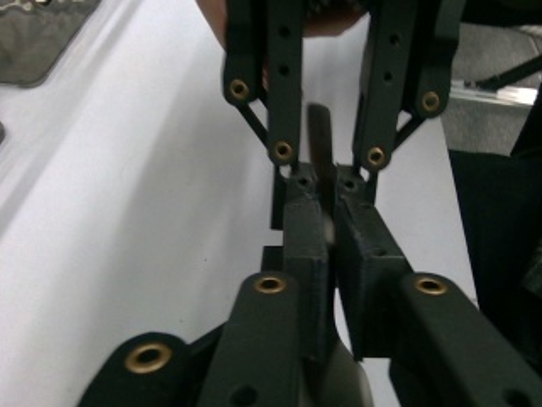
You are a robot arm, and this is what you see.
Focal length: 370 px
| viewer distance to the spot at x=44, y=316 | 16.4 centimeters |
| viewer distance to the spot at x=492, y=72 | 128.2 centimeters |
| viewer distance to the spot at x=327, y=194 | 11.9 centimeters |
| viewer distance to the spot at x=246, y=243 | 18.5 centimeters |
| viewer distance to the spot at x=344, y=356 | 8.5 centimeters |
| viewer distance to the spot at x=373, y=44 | 10.5 centimeters |
